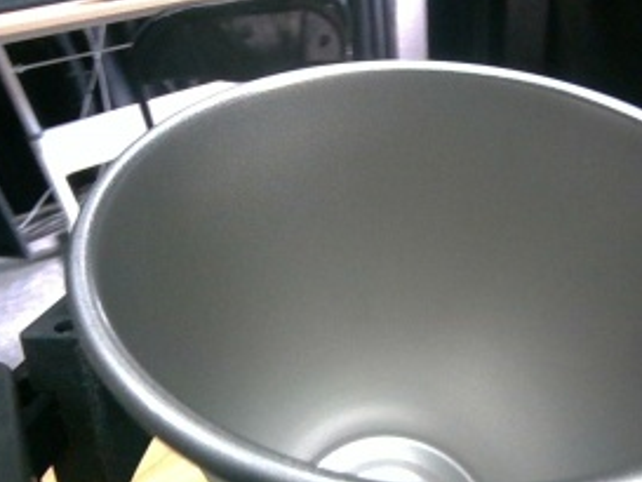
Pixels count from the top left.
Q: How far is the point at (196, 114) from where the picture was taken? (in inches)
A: about 3.6 in
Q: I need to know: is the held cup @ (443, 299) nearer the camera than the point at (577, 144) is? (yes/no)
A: no
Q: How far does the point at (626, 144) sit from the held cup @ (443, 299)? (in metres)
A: about 0.060 m
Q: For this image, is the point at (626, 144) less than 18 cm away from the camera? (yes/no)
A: yes
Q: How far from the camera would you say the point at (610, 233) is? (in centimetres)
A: about 9.3 cm
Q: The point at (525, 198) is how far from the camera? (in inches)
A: about 4.3 in
